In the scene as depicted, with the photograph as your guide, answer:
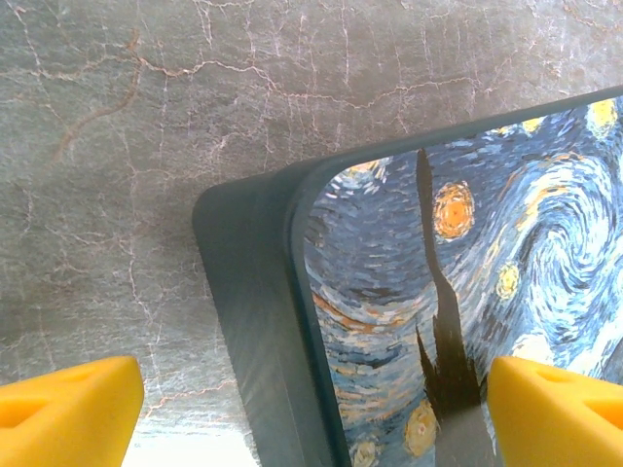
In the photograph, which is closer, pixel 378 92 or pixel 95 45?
pixel 95 45

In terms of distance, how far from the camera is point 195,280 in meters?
0.130

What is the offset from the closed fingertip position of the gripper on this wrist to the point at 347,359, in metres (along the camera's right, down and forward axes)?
(0.006, -0.012, -0.024)

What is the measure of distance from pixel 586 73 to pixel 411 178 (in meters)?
0.257

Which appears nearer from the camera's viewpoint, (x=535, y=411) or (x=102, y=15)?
(x=535, y=411)

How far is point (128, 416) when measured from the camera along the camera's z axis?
0.292 ft

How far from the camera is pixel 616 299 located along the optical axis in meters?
0.121

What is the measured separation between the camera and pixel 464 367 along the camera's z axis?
87 mm

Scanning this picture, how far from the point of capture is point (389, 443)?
77 millimetres

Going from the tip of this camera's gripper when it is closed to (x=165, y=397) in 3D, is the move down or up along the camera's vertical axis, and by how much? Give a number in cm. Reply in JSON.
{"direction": "down", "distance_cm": 2.0}

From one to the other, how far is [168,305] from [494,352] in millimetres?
97

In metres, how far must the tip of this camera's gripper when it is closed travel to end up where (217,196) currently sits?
0.057

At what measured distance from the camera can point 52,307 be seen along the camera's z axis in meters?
0.109

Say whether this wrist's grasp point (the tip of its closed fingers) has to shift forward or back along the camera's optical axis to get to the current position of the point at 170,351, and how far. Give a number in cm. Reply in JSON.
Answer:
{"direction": "forward", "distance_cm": 3.3}

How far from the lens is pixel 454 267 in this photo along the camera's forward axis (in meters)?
0.082

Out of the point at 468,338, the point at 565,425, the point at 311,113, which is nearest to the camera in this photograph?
the point at 565,425

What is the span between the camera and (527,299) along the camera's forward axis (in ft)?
0.317

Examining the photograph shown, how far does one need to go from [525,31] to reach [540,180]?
0.167 m

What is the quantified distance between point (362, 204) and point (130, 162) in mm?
82

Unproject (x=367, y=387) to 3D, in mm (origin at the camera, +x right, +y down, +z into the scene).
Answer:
(12, 29, 73)

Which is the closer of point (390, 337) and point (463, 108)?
point (390, 337)

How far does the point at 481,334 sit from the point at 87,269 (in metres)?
0.109

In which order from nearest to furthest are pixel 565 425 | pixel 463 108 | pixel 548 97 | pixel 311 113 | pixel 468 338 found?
pixel 565 425, pixel 468 338, pixel 311 113, pixel 463 108, pixel 548 97

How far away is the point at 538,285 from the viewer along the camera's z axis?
9.9 centimetres

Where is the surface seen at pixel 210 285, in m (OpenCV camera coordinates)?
(-0.033, 0.017, 0.130)

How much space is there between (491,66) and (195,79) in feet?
0.517

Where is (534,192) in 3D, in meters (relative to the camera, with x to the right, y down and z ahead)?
(0.057, -0.011, 0.094)
